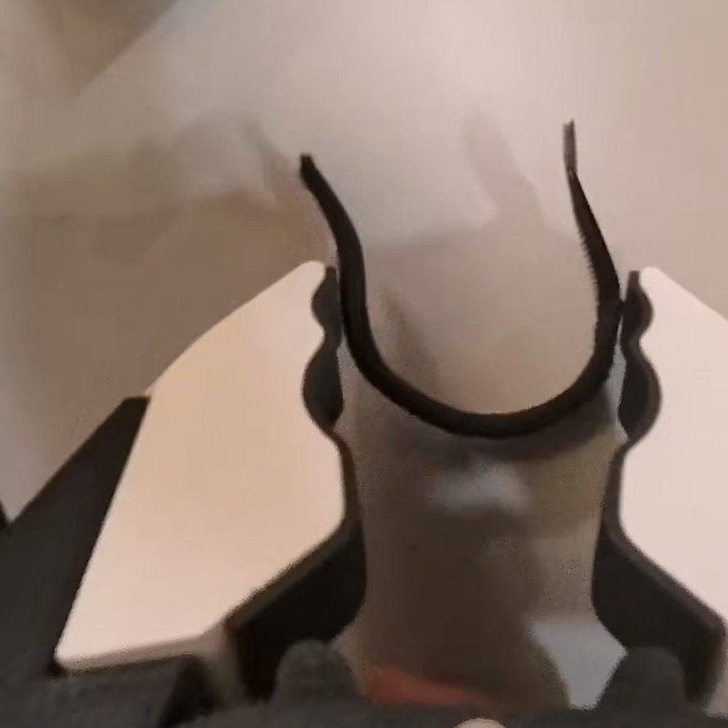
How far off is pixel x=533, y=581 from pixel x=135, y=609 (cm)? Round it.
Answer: Approx. 10 cm
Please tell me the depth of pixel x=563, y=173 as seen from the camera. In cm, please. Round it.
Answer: Approx. 16 cm
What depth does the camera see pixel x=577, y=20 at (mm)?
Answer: Approx. 161 mm
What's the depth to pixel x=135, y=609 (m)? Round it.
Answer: Approx. 0.07 m
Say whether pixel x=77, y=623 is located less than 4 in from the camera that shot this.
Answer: Yes
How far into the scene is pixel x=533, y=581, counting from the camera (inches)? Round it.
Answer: Approx. 6 in
